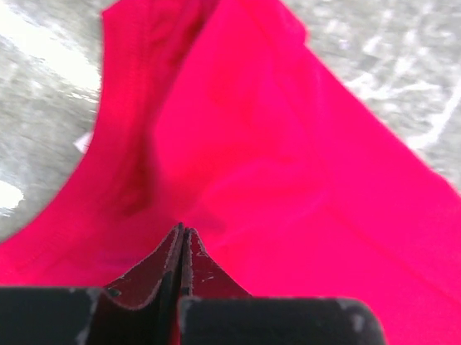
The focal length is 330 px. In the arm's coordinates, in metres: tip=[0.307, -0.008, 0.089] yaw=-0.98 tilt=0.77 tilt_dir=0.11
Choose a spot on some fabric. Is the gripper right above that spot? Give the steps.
Fabric: at (228, 135)
Where the gripper would land: (145, 200)
Error right in the picture ~ 0.057 m
Error up in the picture ~ 0.042 m
Picture right, in the arm's axes = (cos(yaw), sin(yaw)) = (cos(-0.98), sin(-0.98)) = (0.557, -0.830)
Picture up, in the arm's axes = (-sin(yaw), cos(yaw)) = (0.830, 0.557)
Move = error right * picture right + error up * picture up = 0.057 * (0.557, -0.830) + 0.042 * (0.830, 0.557) = (0.067, -0.024) m
Goal = tip + move = (0.307, -0.008) + (0.067, -0.024) = (0.374, -0.032) m
Length of the move = sqrt(0.067**2 + (-0.024)**2) = 0.071 m
Lined up (within 0.02 m)? 0.071 >= 0.02, so no
